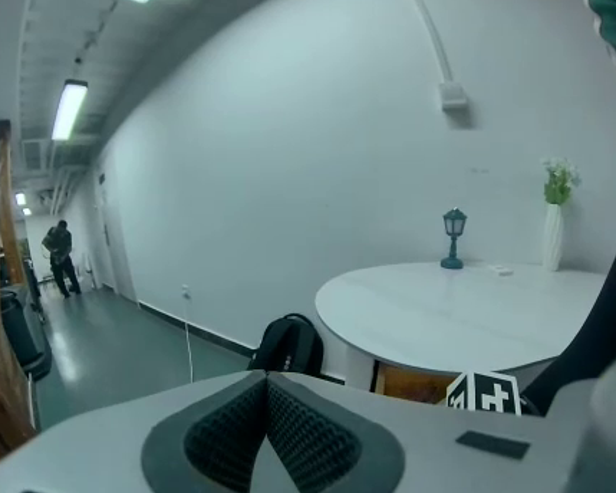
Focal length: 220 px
For this image, determine the depth of the point at (411, 127). No need to be exact. 0.7 m.
Judging from the image, how far is the point at (137, 388) from the point at (79, 385)? No need to be exact. Straight line: 0.5 m.
Need depth of the point at (88, 229) from the camera. No need to be exact. Roughly 2.8 m.
What's the 3D distance the point at (88, 229) to the point at (227, 233)? No need to be exact. I get 4.0 m.
What's the depth of the point at (174, 212) in this frame? No need to be exact. Its depth is about 1.4 m.
Does the point at (155, 305) appear deeper in the image than the point at (227, 233)? yes
please estimate depth for the point at (137, 388)
No need to be exact. Roughly 0.9 m from the viewpoint.
